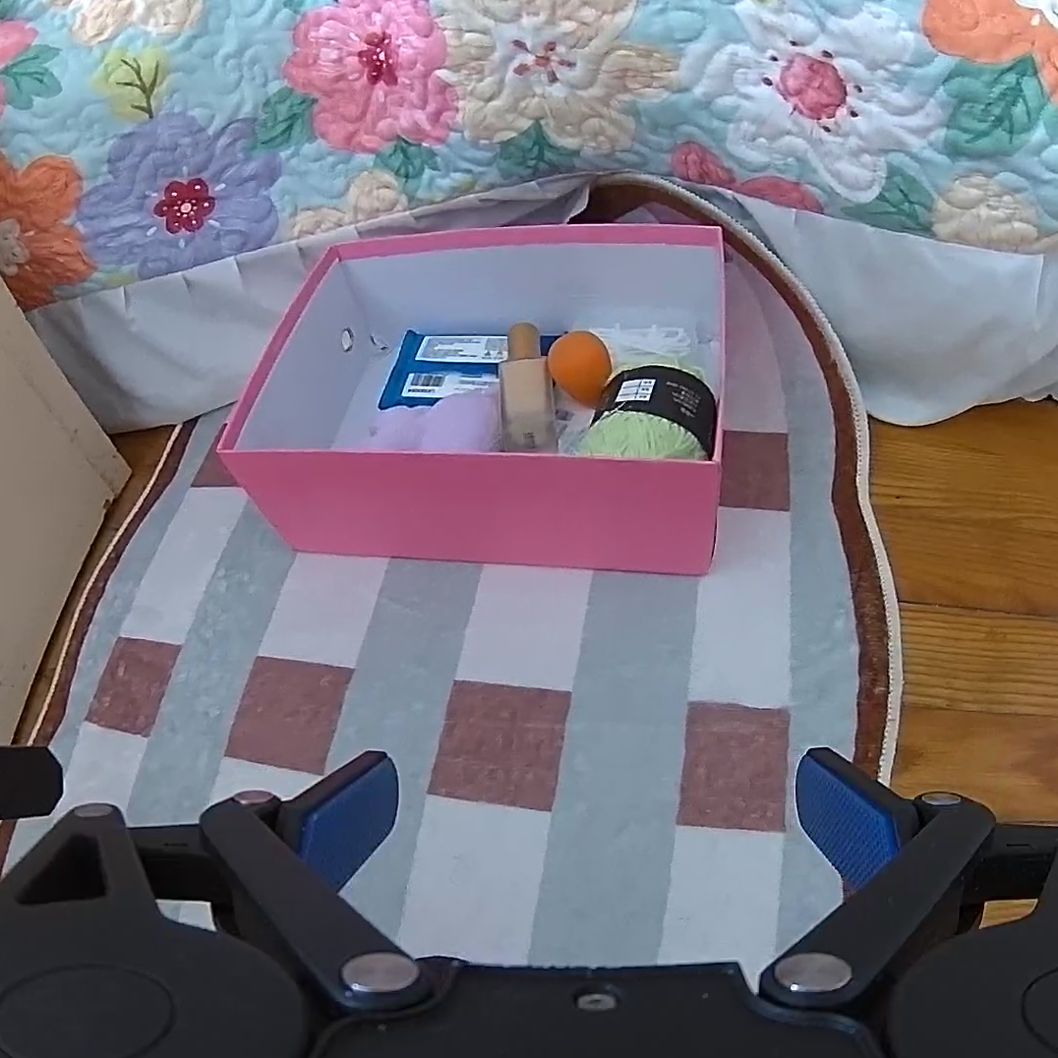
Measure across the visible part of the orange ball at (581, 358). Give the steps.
Physical span ≈ 4.4 cm
Edge pixels: (564, 395), (594, 333)
Span in pixels = √((594 − 564)² + (395 − 333)²) = 69 px
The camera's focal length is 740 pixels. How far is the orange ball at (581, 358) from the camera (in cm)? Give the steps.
Distance = focal length × physical span ÷ span in pixels = 740 × 4.4 ÷ 69 = 47.2 cm
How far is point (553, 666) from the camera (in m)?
0.410
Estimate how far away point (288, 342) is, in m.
0.437
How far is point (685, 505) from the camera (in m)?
0.368
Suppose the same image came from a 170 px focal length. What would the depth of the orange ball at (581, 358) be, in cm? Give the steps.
Distance = focal length × physical span ÷ span in pixels = 170 × 4.4 ÷ 69 = 10.8 cm
